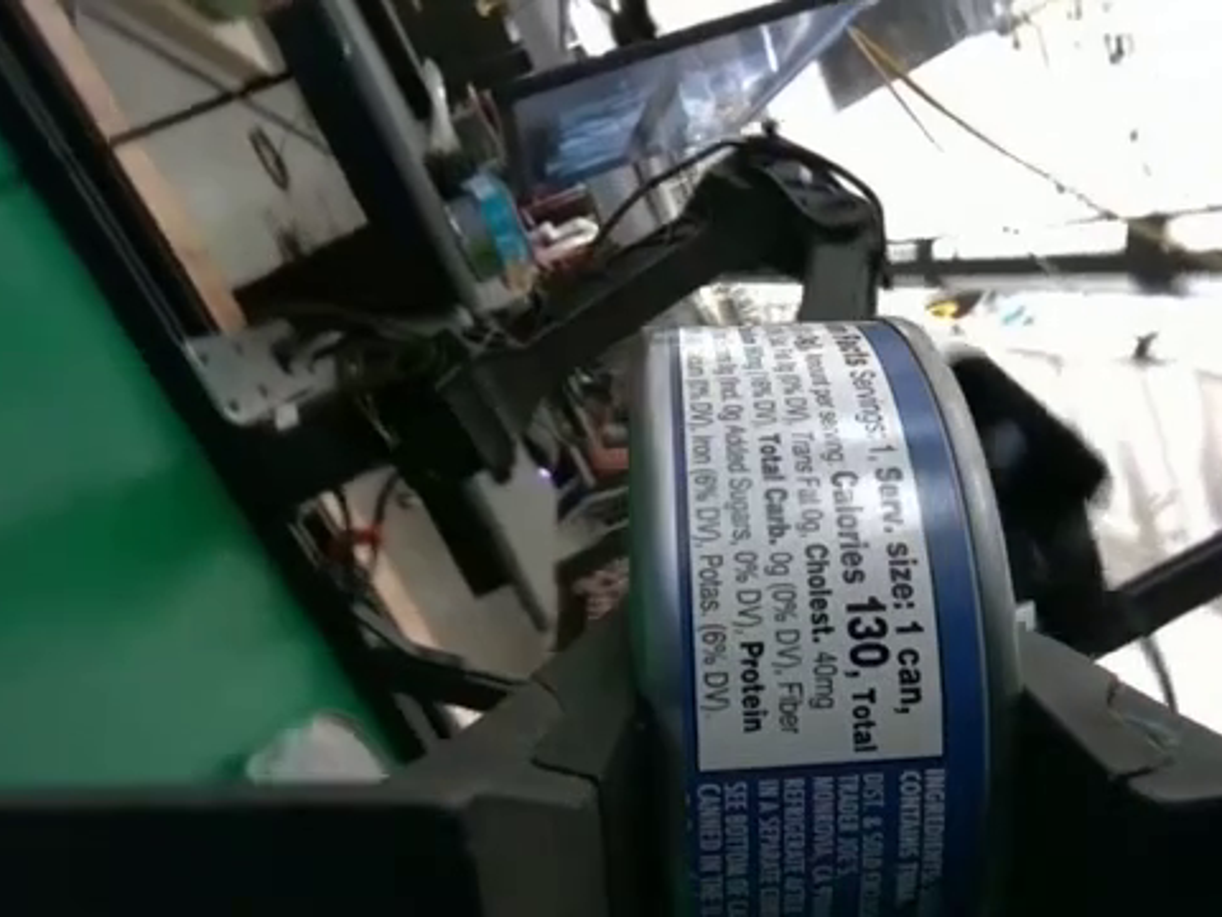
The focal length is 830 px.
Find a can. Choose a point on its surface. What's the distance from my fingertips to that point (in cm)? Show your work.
Where the fingertips would meet: at (804, 610), depth ≈ 11.0 cm
Can: at (818, 564), depth ≈ 7.6 cm
Ahead = object depth − fingertip depth = 7.6 − 11.0 = -3.4 cm
Right of the fingertips ≈ -0.2 cm
Down from the fingertips ≈ -1.0 cm
Straight-line distance = √(ahead² + right² + down²) = √((-3.4)² + (-0.2)² + (-1.0)²) = 3.5 cm
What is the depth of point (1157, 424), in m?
3.165
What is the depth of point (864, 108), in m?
3.664
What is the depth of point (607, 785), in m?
0.061
